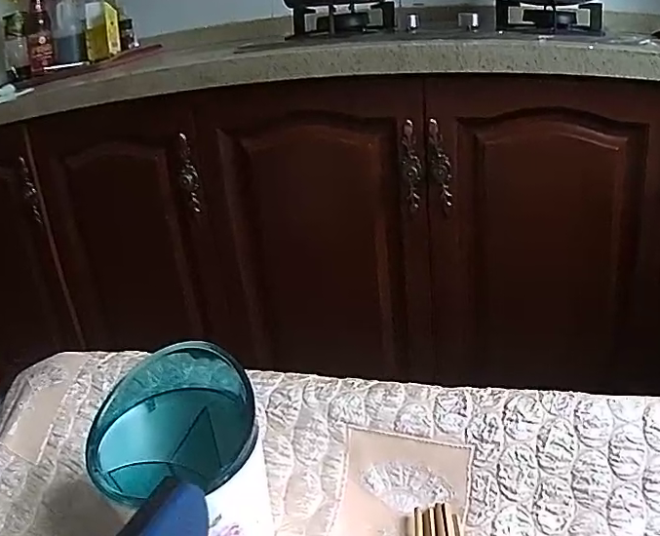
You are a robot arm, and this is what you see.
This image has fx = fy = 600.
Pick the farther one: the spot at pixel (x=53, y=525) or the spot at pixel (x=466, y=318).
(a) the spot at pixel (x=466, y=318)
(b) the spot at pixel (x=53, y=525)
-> (a)
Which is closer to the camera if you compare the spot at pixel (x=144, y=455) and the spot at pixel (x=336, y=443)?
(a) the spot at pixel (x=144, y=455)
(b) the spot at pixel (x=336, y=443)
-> (a)
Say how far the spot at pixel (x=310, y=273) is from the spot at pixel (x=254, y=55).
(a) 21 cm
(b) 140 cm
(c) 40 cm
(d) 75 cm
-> (c)
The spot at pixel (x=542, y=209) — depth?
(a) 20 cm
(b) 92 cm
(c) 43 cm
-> (b)
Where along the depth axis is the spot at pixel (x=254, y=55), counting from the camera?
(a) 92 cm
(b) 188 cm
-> (a)
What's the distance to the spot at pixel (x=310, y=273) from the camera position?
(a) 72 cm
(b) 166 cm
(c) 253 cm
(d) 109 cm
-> (d)
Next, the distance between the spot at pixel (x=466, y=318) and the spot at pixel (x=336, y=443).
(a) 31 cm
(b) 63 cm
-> (b)
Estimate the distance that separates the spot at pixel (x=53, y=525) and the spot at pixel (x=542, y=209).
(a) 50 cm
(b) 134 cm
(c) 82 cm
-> (c)
